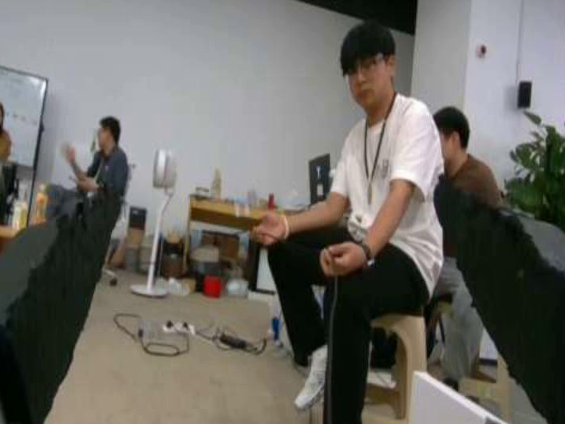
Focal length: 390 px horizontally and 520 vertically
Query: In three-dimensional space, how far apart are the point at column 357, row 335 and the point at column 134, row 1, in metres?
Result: roughly 5.07 m
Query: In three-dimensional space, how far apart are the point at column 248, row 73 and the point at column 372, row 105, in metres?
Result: roughly 4.21 m
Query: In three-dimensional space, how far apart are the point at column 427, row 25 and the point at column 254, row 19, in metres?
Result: roughly 2.28 m
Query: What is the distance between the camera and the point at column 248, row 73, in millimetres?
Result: Around 5412 mm.
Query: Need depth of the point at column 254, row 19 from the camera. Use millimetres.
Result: It's roughly 5445 mm from the lens.
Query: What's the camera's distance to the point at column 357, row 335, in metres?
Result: Maybe 1.22 m.
